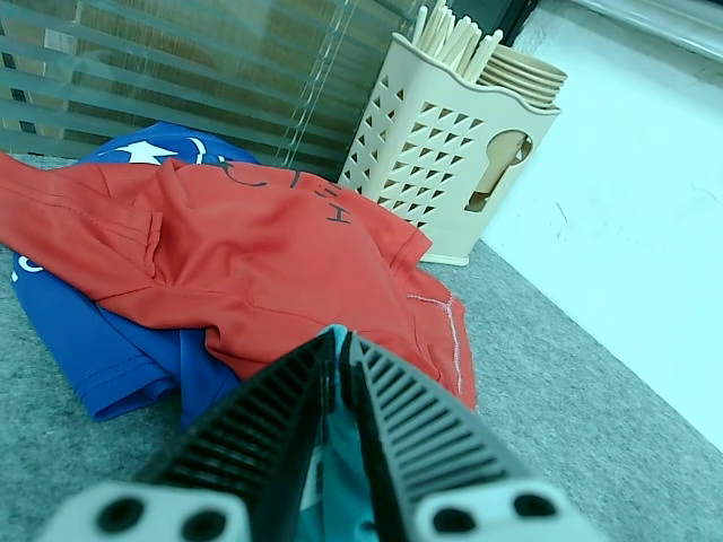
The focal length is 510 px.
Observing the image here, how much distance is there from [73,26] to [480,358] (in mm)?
369

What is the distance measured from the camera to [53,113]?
0.372m

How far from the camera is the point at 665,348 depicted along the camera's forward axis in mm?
465

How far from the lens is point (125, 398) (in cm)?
21.3

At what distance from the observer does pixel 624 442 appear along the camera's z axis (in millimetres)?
375

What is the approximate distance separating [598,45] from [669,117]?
0.359ft

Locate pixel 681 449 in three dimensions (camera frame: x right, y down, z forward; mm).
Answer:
(258, 144, 402)

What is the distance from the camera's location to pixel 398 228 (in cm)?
39.7

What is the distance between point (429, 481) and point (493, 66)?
1.260ft

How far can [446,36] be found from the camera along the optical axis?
385 mm

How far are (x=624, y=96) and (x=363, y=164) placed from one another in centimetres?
27.7

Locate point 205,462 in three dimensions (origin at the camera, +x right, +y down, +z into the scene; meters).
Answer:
(-0.025, 0.032, 0.085)

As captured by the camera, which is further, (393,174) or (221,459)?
(393,174)

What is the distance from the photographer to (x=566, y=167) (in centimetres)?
54.1

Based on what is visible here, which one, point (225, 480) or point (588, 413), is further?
point (588, 413)

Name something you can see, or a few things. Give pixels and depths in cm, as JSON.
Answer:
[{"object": "beige perforated plastic basket", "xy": [441, 146], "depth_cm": 40.7}, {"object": "red short-sleeved shirt", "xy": [249, 260], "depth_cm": 27.2}, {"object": "blue star-printed shirt", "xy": [101, 355], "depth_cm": 21.3}]

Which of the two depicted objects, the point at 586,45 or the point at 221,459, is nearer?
the point at 221,459

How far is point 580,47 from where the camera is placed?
53.4 centimetres
